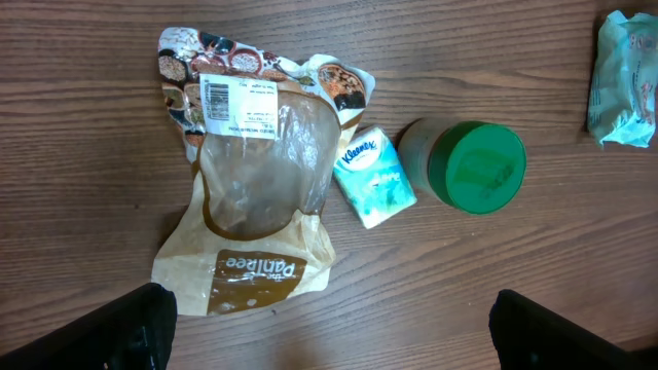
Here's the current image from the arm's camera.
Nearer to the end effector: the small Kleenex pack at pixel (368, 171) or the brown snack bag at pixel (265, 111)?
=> brown snack bag
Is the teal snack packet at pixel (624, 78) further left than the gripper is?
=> nope
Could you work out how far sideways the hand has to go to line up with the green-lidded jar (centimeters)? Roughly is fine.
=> 9 right
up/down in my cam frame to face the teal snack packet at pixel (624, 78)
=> up
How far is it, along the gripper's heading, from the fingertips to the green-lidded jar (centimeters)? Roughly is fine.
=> 14
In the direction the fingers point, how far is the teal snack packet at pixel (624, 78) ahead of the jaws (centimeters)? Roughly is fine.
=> 26
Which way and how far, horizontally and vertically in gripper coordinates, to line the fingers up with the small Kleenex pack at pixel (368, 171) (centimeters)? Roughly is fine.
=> 3 right, then 4 down
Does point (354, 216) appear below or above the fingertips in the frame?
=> above
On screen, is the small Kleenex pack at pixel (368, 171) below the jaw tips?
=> nope
